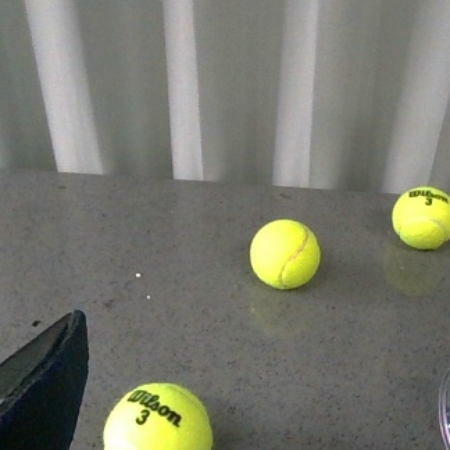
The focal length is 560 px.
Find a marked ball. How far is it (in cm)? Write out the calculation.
Pixel: (424, 211)
Opposite edges: (425, 186), (425, 249)
Size in the image = 249 - 186 = 63 px
Physical size: about 6.8 cm
Depth = focal length * physical size / size in the image = 560 * 6.8 / 63 = 60.4 cm
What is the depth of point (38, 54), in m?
0.64
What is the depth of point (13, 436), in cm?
7.4
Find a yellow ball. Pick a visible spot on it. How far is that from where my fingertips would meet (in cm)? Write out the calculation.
Where the fingertips would meet: pixel (307, 336), depth: about 10.2 cm
Yellow ball: pixel (156, 434), depth: about 32.1 cm
Forward = object depth - fingertip depth = 32.1 - 10.2 = 21.9 cm
Right of the fingertips: about -6.9 cm
Down from the fingertips: about 10.3 cm
Distance = sqrt(forward^2 + right^2 + down^2) = sqrt(21.9^2 + (-6.9)^2 + 10.3^2) = 25.2 cm
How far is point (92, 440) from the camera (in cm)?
38.3
